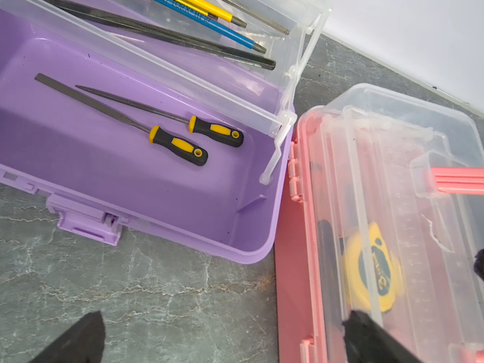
**In the image from the wrist camera, what shift lines the gripper up on the latch @ (87, 215)?**
Left 8.4 cm; up 0.1 cm.

**how far till the fingertips are even with the latch @ (87, 215)**
7.1 cm.

